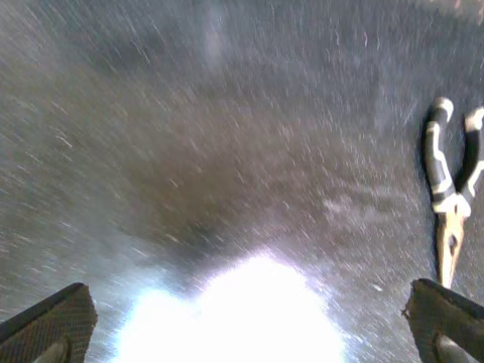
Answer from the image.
left or right for the pliers -> right
Along the line the hand is pointing, how far ahead of the fingertips does the pliers lie? -> roughly 21.5 centimeters
